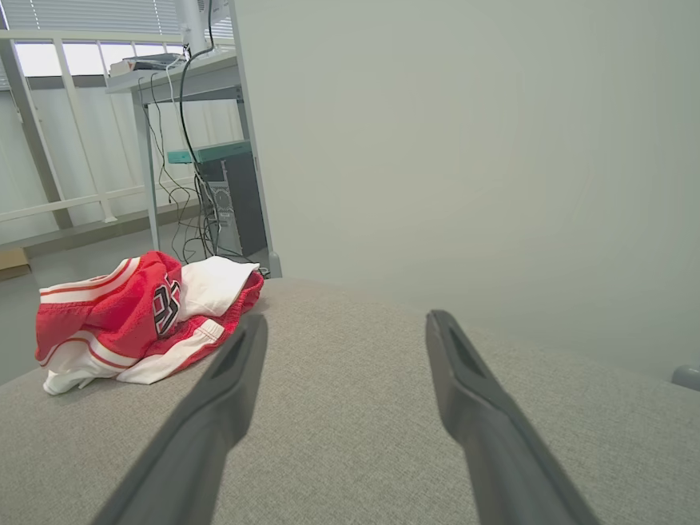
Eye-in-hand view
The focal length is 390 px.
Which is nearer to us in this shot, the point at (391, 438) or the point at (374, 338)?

point at (391, 438)

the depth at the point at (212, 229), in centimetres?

146.4

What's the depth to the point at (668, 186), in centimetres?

47.4

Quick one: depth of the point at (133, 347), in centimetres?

36.3

